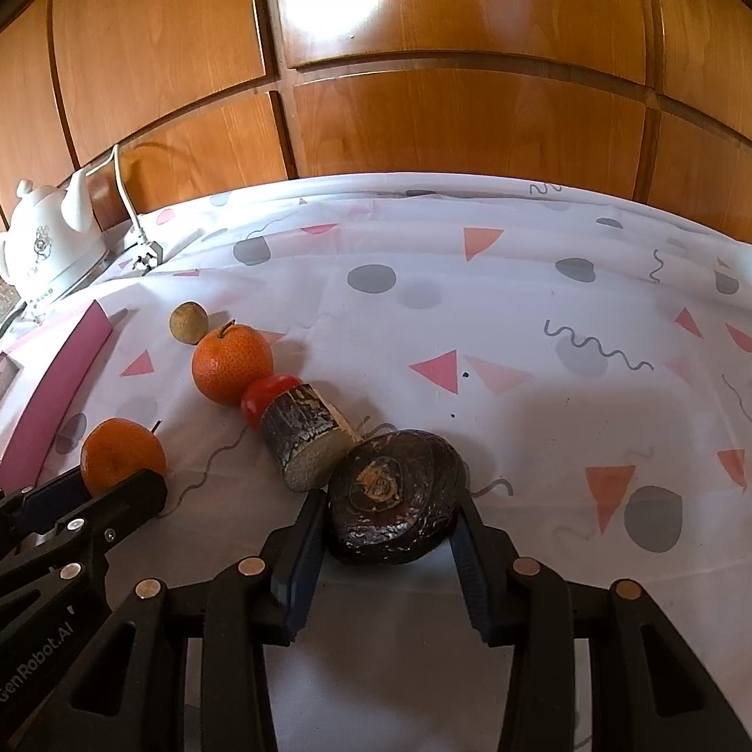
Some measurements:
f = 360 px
Of the dark round fruit at (393, 491) and the red tomato, the shallower in depth is the dark round fruit.
The real-world width of the dark round fruit at (393, 491) is close to 0.04 meters.
